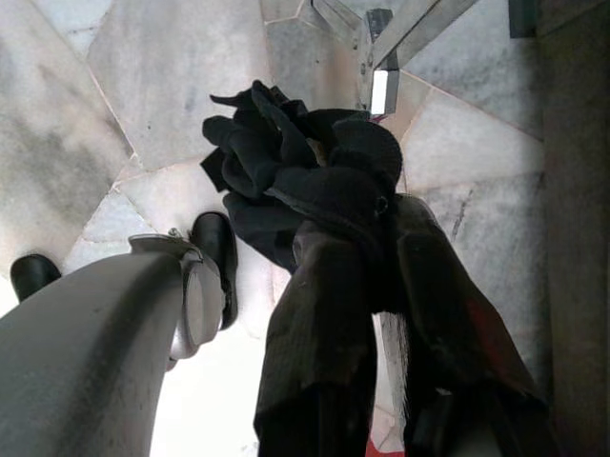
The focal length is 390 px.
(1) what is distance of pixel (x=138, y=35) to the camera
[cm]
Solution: 60.9 cm.
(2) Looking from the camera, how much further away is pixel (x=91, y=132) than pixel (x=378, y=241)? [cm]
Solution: 54.4 cm.
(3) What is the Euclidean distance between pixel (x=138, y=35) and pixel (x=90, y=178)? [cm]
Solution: 24.1 cm.
